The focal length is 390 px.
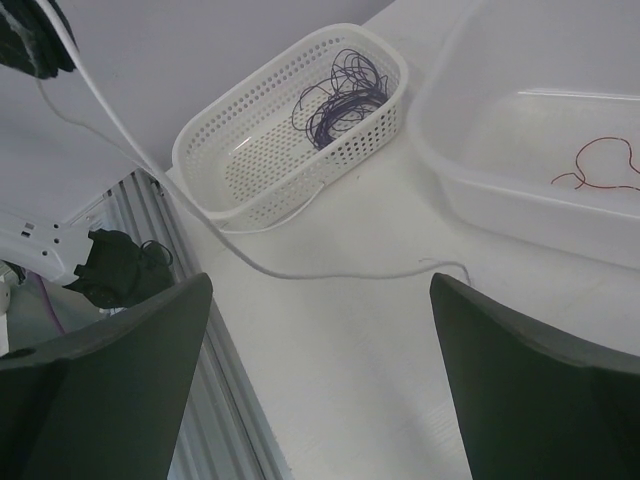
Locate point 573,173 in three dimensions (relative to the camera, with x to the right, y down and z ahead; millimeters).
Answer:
(292, -83, 447)

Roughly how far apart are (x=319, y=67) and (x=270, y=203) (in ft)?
0.94

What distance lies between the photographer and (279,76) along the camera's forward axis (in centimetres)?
64.7

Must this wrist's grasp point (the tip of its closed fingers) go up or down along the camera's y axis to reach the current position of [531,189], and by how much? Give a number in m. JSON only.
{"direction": "up", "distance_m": 0.063}

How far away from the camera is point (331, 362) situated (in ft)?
1.49

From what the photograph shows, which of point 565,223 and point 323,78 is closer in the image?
point 565,223

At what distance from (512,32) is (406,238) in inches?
10.88

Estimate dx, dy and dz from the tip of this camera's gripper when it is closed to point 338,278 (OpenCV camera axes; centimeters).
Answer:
(2.4, 2.5, 35.3)

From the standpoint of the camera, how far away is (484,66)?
0.48 meters

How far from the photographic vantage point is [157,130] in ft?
2.44

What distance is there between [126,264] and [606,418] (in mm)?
527

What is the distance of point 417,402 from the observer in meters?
0.40

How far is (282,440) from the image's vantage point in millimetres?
434

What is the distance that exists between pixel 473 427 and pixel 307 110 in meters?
0.63

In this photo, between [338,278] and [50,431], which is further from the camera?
[338,278]

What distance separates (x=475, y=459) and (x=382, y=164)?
0.49 meters

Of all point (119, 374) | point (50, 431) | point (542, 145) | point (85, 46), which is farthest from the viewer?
point (85, 46)

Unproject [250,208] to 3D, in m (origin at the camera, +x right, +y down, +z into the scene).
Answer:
(-0.091, -0.047, 0.504)

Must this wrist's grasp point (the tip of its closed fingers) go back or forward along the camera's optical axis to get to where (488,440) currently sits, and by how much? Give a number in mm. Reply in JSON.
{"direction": "back", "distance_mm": 49}

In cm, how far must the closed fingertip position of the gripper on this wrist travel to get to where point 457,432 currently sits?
31.2

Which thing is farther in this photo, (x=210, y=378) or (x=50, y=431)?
(x=210, y=378)

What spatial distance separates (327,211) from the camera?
1.828 feet

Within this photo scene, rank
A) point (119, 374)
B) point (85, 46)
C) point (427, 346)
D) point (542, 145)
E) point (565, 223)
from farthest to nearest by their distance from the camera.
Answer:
point (85, 46) → point (542, 145) → point (427, 346) → point (565, 223) → point (119, 374)

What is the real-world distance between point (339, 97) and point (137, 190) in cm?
41.9

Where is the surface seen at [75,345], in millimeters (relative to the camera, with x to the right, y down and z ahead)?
(-52, 21, 82)

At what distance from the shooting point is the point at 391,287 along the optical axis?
0.47m

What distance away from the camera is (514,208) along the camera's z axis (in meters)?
0.37
